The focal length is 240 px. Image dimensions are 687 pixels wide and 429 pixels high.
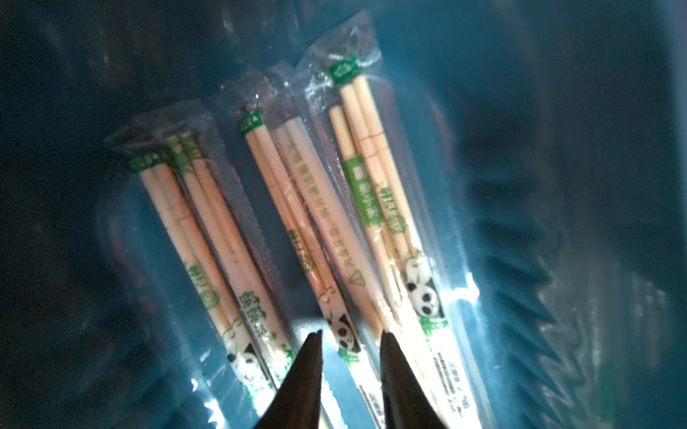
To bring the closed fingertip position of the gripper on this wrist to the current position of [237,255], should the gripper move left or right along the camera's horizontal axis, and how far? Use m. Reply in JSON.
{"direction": "left", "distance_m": 0.044}

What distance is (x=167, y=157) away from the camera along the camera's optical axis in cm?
9.0

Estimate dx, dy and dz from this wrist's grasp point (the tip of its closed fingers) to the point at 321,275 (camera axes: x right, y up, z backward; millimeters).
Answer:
(-10, 25, -2)

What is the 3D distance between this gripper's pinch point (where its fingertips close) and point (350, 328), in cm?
0.5

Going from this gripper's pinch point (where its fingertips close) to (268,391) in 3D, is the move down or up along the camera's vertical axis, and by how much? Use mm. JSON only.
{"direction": "down", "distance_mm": 25}

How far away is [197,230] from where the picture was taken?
9.6 cm

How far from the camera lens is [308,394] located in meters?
0.068

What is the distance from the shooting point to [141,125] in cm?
8.8

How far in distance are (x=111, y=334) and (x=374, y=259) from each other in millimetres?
99

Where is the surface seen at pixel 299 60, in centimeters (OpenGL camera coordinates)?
(-1.7, 4.9, -8.5)

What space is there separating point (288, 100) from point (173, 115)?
4.3cm

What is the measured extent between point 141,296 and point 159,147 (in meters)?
0.057

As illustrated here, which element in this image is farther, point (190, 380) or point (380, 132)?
point (190, 380)

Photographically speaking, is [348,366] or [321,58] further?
[348,366]

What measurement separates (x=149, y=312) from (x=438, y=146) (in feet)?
0.434

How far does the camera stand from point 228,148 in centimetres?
9.3

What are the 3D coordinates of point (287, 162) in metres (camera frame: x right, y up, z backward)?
(-0.023, 0.016, -0.092)

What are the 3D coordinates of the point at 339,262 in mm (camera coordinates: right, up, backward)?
(-3, -20, -95)

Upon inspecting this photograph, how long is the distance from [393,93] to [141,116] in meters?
0.093

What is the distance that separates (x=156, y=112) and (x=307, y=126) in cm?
5.5

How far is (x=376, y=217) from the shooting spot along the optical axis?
0.093m

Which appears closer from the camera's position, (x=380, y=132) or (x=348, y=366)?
(x=380, y=132)

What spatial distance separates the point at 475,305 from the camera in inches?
4.24

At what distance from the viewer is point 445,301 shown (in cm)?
10.7

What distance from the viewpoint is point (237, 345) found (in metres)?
0.101
